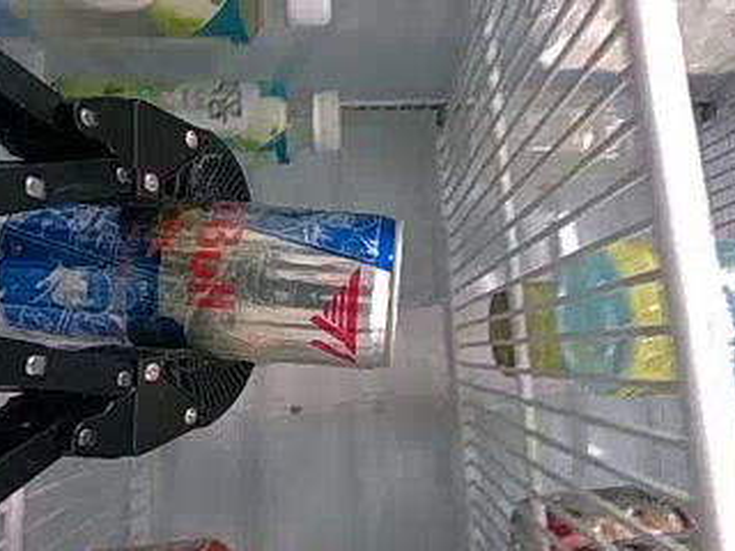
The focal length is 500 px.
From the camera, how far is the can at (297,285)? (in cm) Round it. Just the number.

15

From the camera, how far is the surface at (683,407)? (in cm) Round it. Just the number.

13

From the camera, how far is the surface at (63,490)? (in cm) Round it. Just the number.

38

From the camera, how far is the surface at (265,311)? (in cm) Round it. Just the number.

16

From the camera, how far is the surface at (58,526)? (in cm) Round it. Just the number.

37

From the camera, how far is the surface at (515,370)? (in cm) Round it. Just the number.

29

